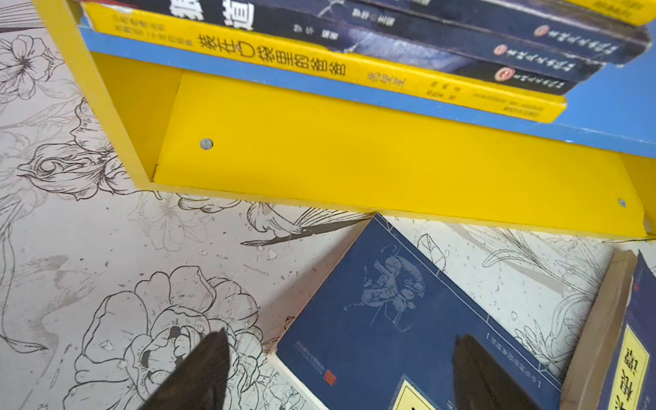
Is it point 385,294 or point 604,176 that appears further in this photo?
point 604,176

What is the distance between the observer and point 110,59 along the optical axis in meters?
0.156

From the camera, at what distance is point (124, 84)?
176 mm

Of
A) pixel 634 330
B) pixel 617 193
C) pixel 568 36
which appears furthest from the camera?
pixel 617 193

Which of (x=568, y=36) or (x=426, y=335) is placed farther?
(x=426, y=335)

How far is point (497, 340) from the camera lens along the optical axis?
0.253m

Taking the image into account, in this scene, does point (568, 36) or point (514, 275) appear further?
point (514, 275)

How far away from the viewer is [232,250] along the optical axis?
0.251 m

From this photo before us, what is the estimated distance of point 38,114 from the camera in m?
0.253

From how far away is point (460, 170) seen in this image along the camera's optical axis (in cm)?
31.8

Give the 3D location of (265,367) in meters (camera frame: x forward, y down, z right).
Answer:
(0.231, 0.097, -0.040)

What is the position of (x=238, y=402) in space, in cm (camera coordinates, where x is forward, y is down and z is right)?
(22.1, 11.1, -5.4)

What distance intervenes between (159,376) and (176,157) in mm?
135

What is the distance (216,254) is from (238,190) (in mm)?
46

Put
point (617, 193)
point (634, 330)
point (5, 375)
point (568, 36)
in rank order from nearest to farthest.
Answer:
point (568, 36) < point (5, 375) < point (634, 330) < point (617, 193)

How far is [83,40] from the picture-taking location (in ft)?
0.421

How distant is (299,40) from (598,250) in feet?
1.226

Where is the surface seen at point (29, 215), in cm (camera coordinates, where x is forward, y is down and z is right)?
(22.9, 0.5, -19.5)

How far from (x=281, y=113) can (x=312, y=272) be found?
5.13 inches

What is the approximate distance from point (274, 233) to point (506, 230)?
21.9 cm

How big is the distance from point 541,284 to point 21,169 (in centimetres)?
42.0

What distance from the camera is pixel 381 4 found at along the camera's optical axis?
104 mm

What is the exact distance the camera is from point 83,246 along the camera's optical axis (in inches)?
9.07
